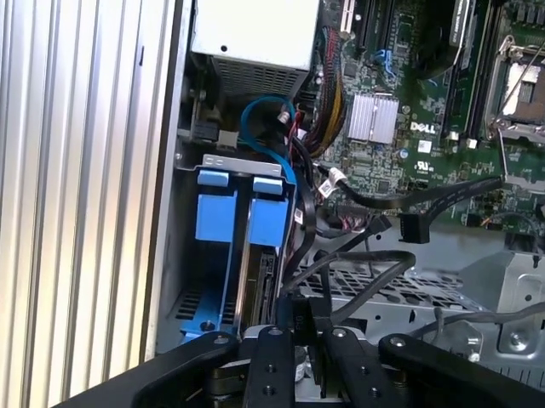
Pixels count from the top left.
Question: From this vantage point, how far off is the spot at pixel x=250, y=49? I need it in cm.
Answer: 17.2 cm

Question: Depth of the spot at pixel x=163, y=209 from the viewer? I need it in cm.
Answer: 17.4 cm

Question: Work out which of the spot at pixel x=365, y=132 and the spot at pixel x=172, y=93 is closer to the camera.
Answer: the spot at pixel x=172, y=93

